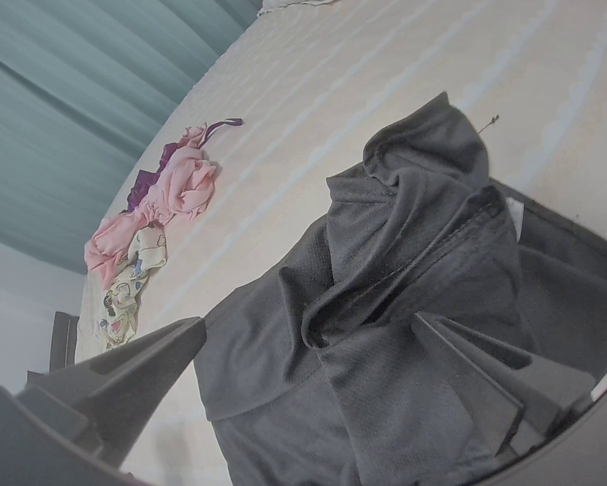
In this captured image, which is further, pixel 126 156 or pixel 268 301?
pixel 126 156

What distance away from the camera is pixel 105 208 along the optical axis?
4.808 ft

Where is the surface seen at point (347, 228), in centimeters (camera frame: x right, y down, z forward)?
(2.6, -0.8, 13.5)

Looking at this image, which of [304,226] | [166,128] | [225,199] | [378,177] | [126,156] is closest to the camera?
[378,177]

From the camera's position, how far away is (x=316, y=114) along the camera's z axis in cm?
24.7

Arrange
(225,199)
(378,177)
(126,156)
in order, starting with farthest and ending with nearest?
1. (126,156)
2. (225,199)
3. (378,177)

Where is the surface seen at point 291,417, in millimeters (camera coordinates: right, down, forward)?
(-8, 114, 132)

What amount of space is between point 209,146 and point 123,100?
1.28 meters

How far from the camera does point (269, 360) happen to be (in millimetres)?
145

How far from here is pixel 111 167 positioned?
1.24 m

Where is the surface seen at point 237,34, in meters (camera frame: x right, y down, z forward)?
(-0.403, -1.219, 0.973)

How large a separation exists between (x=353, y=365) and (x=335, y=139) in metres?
0.20

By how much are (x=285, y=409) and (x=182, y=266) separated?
0.862 ft

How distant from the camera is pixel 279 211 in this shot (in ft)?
0.77

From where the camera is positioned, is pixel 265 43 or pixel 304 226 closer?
pixel 304 226

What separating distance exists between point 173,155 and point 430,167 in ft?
1.45

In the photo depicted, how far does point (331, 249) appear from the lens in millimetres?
139

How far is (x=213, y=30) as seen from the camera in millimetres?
901

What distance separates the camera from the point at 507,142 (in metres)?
0.12

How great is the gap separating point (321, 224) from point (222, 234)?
17.4cm

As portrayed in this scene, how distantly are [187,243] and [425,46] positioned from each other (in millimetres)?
419

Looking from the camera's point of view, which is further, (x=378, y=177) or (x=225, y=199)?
(x=225, y=199)

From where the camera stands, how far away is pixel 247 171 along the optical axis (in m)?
0.29
